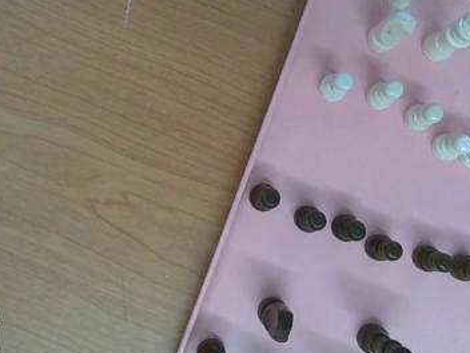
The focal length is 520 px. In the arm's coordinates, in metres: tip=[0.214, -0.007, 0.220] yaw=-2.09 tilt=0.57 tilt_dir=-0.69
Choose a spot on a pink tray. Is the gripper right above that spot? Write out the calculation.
Pink tray: pixel (342, 157)
Spot straight below the gripper: (201, 246)
Offset right in the image ≈ 0.084 m
Offset up in the image ≈ 0.051 m
Image right, in the arm's axes = (cos(yaw), sin(yaw)) = (cos(-2.09), sin(-2.09)) = (-0.496, -0.868)
Image up, in the arm's axes = (-sin(yaw), cos(yaw)) = (0.868, -0.496)
Move = offset right × image right + offset up × image up = 0.084 × (-0.496, -0.868) + 0.051 × (0.868, -0.496) = (0.003, -0.098) m
New position = tip + move = (0.214, -0.007) + (0.003, -0.098) = (0.217, -0.105) m
Distance to move = √(0.003² + (-0.098)²) = 0.098 m
Lined up (within 0.02 m)? 0.098 ≥ 0.02, so no
